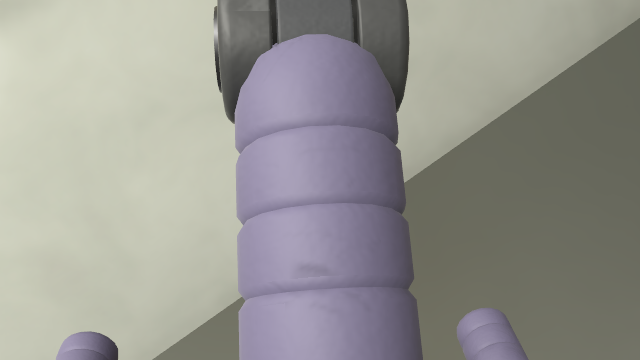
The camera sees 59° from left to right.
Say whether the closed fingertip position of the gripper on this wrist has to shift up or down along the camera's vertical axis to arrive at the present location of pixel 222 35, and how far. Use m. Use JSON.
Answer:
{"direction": "up", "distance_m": 0.027}

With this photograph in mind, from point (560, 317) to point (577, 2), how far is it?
152.5 cm

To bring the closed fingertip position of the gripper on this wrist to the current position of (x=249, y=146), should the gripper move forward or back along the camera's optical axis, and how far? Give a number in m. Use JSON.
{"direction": "back", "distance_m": 0.086}

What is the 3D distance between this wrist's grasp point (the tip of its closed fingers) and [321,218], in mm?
92

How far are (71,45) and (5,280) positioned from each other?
0.629 metres

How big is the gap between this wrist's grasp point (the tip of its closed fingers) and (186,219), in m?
1.495

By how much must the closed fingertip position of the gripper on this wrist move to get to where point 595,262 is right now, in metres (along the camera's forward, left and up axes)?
(0.546, -0.339, -0.084)

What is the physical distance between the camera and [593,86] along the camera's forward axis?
3.238ft

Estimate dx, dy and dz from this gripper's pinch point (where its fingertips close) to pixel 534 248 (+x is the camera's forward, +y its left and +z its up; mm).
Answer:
(611, -290, -75)

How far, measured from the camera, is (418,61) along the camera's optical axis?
5.556 ft

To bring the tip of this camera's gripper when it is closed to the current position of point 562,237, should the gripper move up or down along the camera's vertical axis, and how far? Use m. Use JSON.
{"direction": "down", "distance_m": 0.060}

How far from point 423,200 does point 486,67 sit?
99.4 centimetres

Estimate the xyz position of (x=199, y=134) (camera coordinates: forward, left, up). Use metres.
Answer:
(1.518, 0.326, 0.123)

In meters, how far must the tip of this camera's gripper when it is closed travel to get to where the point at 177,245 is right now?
1.522

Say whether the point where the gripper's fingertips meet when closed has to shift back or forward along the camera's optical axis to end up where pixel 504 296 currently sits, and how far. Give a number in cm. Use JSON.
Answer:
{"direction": "forward", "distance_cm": 56.9}

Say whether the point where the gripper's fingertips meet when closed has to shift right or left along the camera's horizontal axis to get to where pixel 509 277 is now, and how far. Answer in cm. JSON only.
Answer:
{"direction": "right", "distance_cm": 25.0}

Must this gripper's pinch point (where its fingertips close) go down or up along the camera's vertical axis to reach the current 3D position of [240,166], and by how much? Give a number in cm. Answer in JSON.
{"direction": "up", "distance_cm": 1.6}

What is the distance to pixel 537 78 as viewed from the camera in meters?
1.875

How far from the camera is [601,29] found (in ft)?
6.273

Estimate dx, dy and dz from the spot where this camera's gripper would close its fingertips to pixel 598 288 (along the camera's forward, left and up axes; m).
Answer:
(0.514, -0.327, -0.109)
